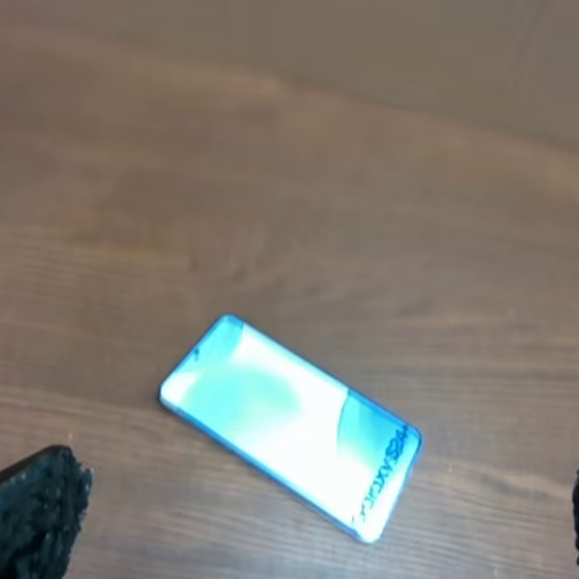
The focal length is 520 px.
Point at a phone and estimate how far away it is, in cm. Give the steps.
Pixel: (283, 415)
Edge pixels: (190, 352), (399, 491)
Size in pixels = √((399 − 190)² + (491 − 352)²) = 251 px
True size ≈ 15.6 cm
Distance = focal length × true size ÷ size in pixels = 520 × 15.6 ÷ 251 = 32.3 cm
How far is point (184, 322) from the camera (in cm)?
35.9
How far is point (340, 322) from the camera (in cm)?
38.4
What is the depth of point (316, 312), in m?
0.385
